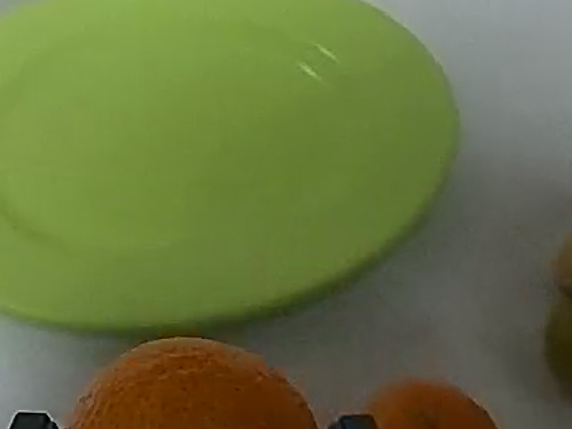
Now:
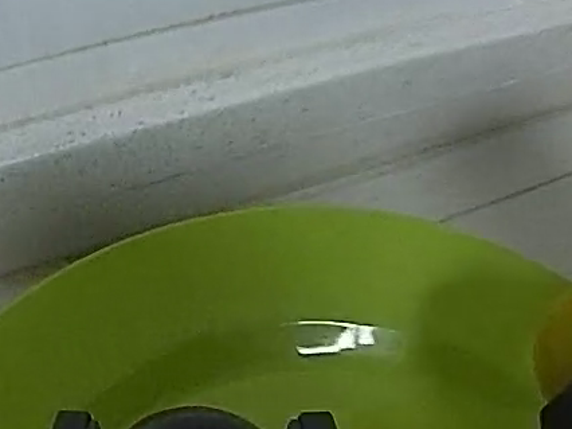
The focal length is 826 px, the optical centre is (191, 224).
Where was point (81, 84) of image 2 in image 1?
out of view
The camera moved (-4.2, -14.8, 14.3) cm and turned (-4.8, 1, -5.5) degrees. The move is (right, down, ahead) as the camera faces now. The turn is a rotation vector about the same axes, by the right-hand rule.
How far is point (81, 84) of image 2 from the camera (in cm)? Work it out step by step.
Match in image 1: out of view, so can't triangulate
Depth by eye ≈ 21.7 cm
